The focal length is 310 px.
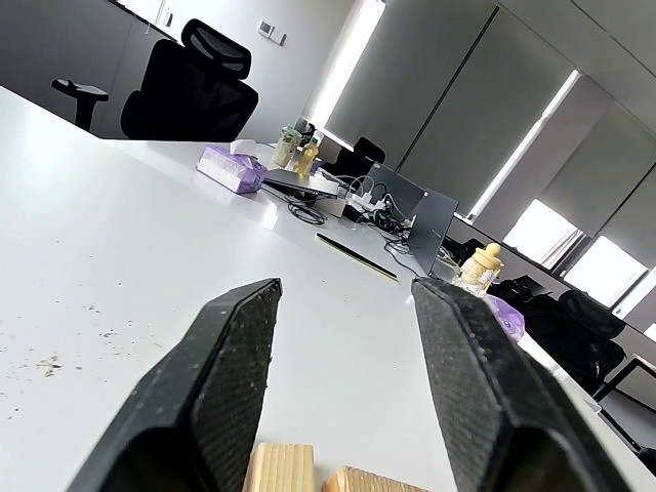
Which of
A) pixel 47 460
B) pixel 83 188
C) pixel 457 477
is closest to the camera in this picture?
pixel 457 477

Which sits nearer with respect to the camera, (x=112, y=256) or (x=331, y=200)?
(x=112, y=256)

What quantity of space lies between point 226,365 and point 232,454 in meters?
0.019

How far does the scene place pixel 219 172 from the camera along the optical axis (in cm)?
63.0

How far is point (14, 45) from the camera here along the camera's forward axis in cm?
104.6

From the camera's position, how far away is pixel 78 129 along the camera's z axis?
47.5 centimetres

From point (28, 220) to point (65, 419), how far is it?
196mm

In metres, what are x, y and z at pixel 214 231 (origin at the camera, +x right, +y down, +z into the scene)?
(-0.174, -0.049, 0.434)

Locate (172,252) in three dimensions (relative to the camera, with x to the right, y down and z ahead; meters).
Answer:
(-0.179, -0.015, 0.335)

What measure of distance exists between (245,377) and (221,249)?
0.354m

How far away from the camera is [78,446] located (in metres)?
0.149

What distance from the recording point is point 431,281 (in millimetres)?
90

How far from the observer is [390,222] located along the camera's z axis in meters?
1.244

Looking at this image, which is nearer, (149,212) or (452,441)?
(452,441)

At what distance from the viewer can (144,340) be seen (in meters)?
0.221

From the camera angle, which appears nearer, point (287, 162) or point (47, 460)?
point (47, 460)

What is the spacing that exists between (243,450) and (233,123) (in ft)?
5.698

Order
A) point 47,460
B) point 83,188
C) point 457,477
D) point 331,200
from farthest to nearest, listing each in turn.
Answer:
point 331,200 → point 83,188 → point 47,460 → point 457,477

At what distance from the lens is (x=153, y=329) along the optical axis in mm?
234

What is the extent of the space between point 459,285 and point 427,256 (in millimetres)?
161

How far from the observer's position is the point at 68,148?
40.8 cm

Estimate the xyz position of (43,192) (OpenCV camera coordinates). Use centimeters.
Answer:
(-28.9, -7.2, 30.2)

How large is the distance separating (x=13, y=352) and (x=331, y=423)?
206mm
